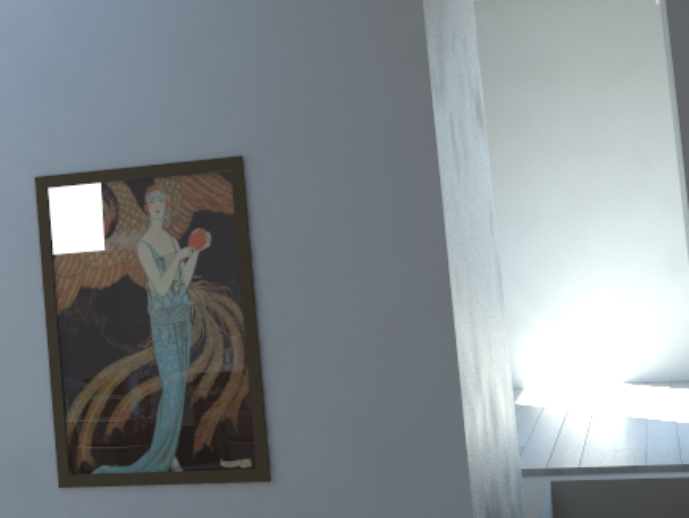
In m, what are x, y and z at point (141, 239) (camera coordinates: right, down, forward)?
(-0.67, -0.06, 4.63)

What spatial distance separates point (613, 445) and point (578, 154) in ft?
10.6

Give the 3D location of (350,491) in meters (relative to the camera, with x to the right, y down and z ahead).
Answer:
(0.01, 0.73, 4.53)

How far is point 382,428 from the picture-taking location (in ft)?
14.8

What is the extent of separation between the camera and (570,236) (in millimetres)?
10722

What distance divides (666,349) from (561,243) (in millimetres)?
1052

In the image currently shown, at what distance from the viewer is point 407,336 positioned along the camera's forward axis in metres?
4.47

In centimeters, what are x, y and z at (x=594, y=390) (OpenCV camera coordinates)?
(177, 92, 1041)

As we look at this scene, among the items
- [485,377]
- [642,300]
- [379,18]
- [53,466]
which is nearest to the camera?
[379,18]

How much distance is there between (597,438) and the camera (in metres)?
8.31

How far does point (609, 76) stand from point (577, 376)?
7.30 feet

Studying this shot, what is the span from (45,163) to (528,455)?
13.1 ft

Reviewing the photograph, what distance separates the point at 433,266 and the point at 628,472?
3317 mm

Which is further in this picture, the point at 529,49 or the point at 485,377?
the point at 529,49

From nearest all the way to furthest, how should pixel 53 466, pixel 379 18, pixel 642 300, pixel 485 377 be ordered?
pixel 379 18
pixel 53 466
pixel 485 377
pixel 642 300

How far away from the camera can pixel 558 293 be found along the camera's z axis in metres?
10.8

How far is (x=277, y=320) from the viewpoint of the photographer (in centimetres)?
455

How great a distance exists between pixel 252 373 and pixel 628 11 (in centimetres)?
682

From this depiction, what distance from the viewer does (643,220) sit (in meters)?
10.6

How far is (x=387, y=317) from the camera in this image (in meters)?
4.48

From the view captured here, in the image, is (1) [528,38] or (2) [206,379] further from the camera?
(1) [528,38]

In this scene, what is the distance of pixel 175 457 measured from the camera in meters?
4.64

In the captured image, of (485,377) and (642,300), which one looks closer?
(485,377)
